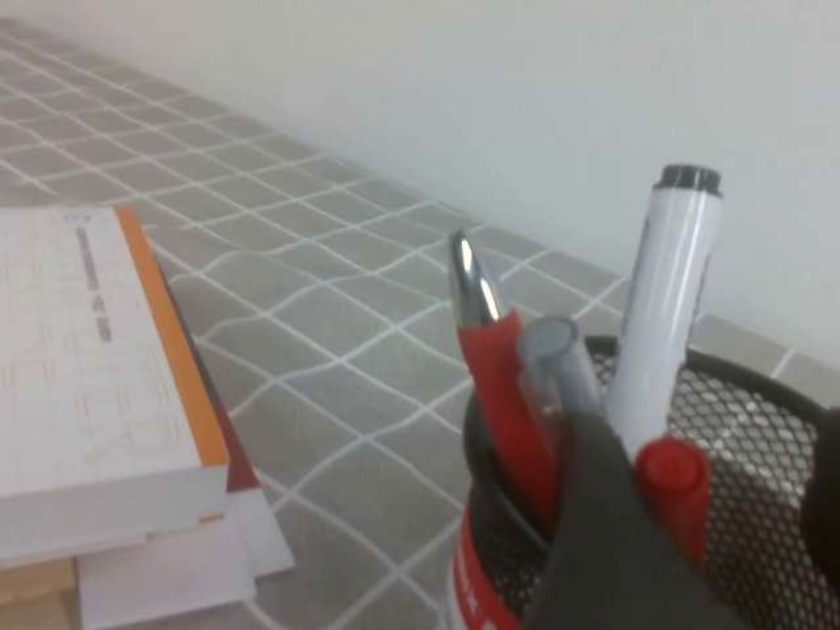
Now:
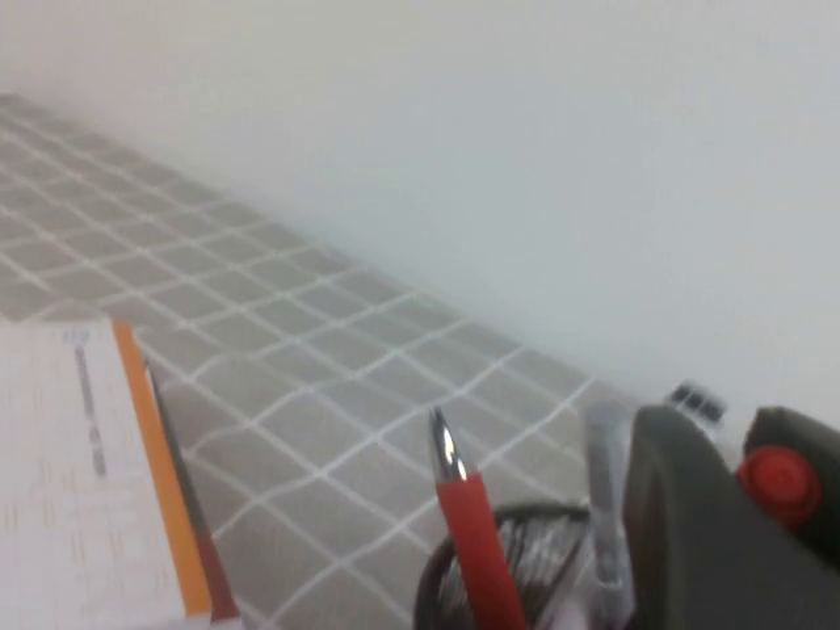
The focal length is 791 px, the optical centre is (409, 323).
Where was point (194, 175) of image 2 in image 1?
[200, 90]
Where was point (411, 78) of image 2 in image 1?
out of view
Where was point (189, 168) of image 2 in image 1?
[194, 83]
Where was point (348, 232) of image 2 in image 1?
[361, 139]
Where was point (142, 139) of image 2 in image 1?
[144, 56]
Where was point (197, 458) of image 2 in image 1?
[210, 343]
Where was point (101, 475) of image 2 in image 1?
[106, 340]
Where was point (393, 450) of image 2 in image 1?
[415, 341]
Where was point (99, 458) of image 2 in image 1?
[103, 323]
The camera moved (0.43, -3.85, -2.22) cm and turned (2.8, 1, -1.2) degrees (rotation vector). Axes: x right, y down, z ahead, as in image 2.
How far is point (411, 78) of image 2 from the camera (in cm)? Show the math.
In image 1: out of view, so can't triangulate
Depth ≈ 55.2 cm
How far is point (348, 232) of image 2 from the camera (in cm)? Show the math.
In image 1: (361, 139)
Lens distortion: small
Corrected for the turn = (361, 139) rotated by (-2.8, -1, 1.2) degrees = (351, 178)
Parallax in y = 178 - 232 = -54 px
Pixels from centre = 178 - 323 = -145 px
Depth = (focal length · move down - pixels from centre · move ahead) / parallax = (791 · (-3.85) - (-145) · (-2.22)) / (-54) = (-3045.35 - 321.9) / (-54) = -3367.25 / (-54) = 62.4 cm
